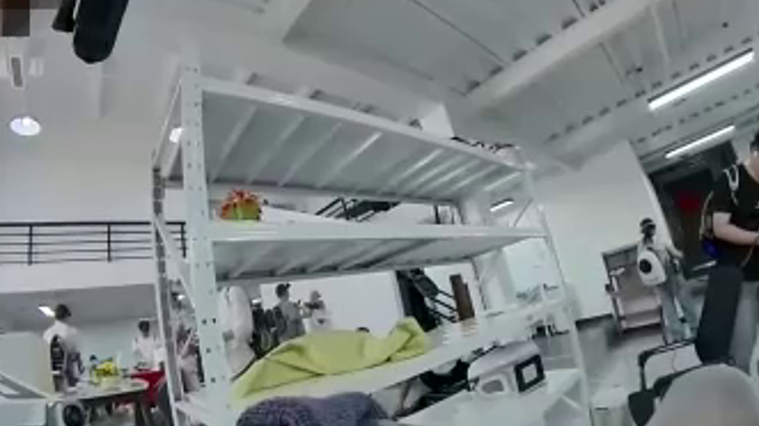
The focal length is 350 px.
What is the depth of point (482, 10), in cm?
195.3
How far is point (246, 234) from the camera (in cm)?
79.9
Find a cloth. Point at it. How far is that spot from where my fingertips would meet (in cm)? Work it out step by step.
Where the fingertips would meet: pixel (322, 418), depth ≈ 10.7 cm
Cloth: pixel (340, 351), depth ≈ 105.9 cm
Ahead = object depth - fingertip depth = 105.9 - 10.7 = 95.2 cm
Right of the fingertips ≈ -0.5 cm
Down from the fingertips ≈ 24.8 cm
Straight-line distance = √(ahead² + right² + down²) = √(95.2² + (-0.5)² + 24.8²) = 98.4 cm
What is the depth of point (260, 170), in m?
1.423
